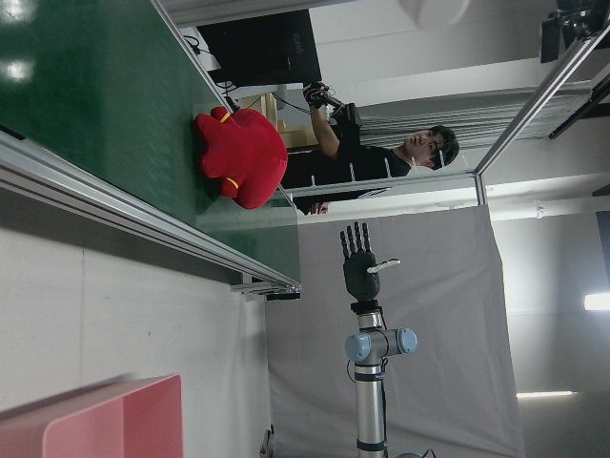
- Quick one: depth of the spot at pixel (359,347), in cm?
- 121.6 centimetres.
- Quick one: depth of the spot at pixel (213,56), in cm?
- 144.6 centimetres.
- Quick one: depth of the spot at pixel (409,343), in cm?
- 128.0 centimetres.
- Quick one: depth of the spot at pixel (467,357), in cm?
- 166.6 centimetres.
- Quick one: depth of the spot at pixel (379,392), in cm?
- 122.9 centimetres.
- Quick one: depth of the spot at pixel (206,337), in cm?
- 114.3 centimetres.
